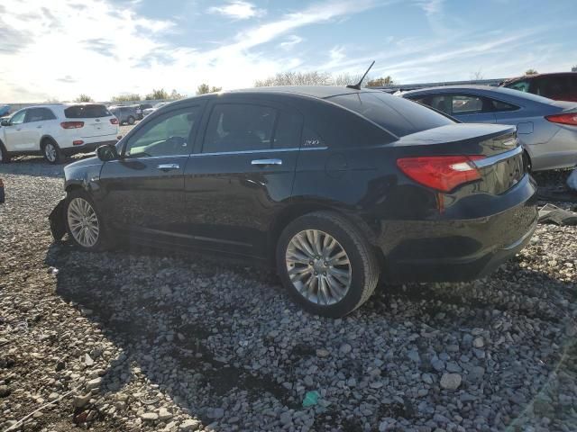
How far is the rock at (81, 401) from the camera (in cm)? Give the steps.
Edge pixels: (72, 402), (90, 398)
Real size ≈ 10.6 cm
Size in the image = √((90 - 72)² + (402 - 398)²) = 18 px
Focal length ≈ 450 px
Distance from the camera = focal length × real size / size in the image = 450 × 10.6 / 18 = 265.0 cm
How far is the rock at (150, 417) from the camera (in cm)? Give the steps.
Edge pixels: (141, 416), (158, 416)
Real size ≈ 9.6 cm
Size in the image = 158 - 141 = 17 px
Distance from the camera = focal length × real size / size in the image = 450 × 9.6 / 17 = 254.1 cm
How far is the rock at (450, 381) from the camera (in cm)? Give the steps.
Edge pixels: (440, 381), (461, 381)
Real size ≈ 12.1 cm
Size in the image = 461 - 440 = 21 px
Distance from the camera = focal length × real size / size in the image = 450 × 12.1 / 21 = 259.3 cm
